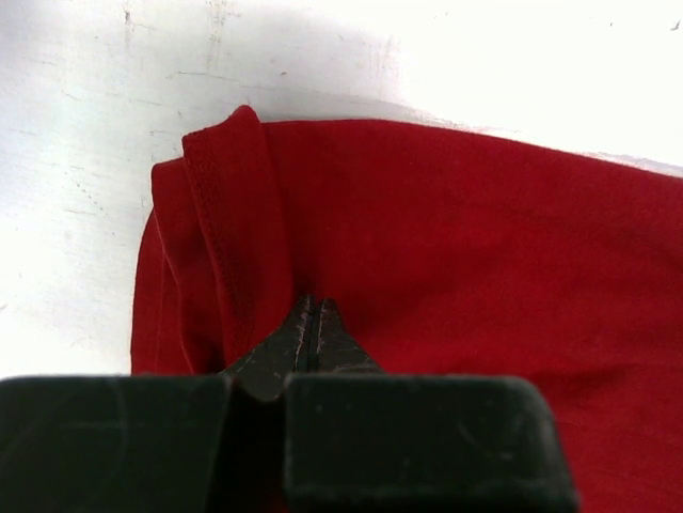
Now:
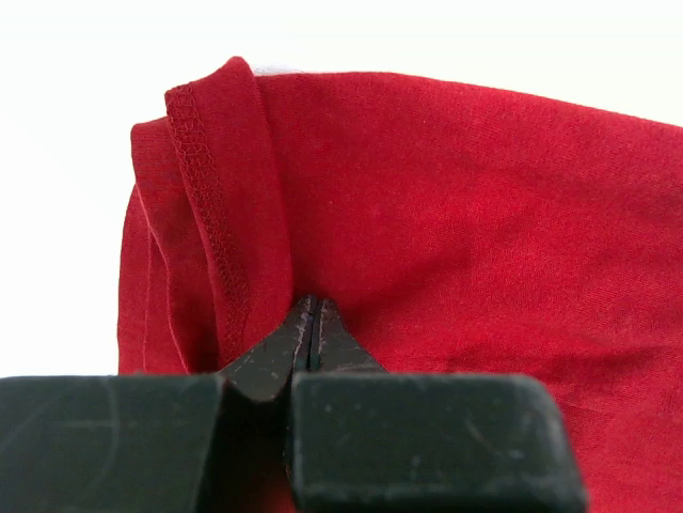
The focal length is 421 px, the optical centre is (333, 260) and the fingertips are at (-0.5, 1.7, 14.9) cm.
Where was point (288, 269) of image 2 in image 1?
[289, 285]
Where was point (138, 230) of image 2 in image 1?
[152, 256]
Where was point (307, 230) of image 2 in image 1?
[307, 253]
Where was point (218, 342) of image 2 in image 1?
[224, 351]
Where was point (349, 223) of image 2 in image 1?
[345, 249]
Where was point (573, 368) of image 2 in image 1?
[551, 383]
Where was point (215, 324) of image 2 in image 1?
[221, 336]
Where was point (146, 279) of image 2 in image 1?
[159, 300]
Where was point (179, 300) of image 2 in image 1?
[189, 317]
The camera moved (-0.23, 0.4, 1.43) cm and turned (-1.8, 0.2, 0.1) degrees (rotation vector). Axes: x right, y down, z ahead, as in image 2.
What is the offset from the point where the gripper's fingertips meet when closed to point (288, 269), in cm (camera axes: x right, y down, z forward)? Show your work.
Same point in image 1: (289, 285)
Lens distortion: small
Corrected for the turn = (289, 285) rotated by (1.8, -0.2, -0.1) degrees = (288, 272)
Disparity in y = 272 − 269 = 3 px, too small to triangulate
Estimated depth ≈ 13.6 cm
Right of the camera = (x − centre x) × depth / focal length = (288 − 333) × 13.6 / 421 = -1.5 cm
Down from the camera = (y − centre y) × depth / focal length = (269 − 260) × 13.6 / 421 = 0.3 cm
From the fingertips = (right, down, depth) − fingertips = (-1.5, 0.3, 13.6) − (-0.5, 1.7, 14.9) = (-1.0, -1.4, -1.3) cm
Between the fingers? no
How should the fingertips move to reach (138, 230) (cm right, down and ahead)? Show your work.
Same point in image 1: (152, 256)
Lens distortion: small
Corrected for the turn = (152, 256) rotated by (1.8, -0.2, -0.1) degrees = (150, 243)
Disparity in y = 243 − 230 = 13 px
Pixels from centre = 243 − 260 = -17 px
Depth = (focal length × move down − pixels from centre × move ahead) / disparity = (421 × 0.4 − (-17) × 1.43) / 13 = (168.4 − (-24.31)) / 13 = 192.71 / 13 = 14.8 cm
Right of the camera = (x − centre x) × depth / focal length = (138 − 333) × 14.8 / 421 = -6.9 cm
Down from the camera = (y − centre y) × depth / focal length = (230 − 260) × 14.8 / 421 = -1.1 cm
From the fingertips = (right, down, depth) − fingertips = (-6.9, -1.1, 14.8) − (-0.5, 1.7, 14.9) = (-6.4, -2.8, -0.1) cm
Between the fingers? no
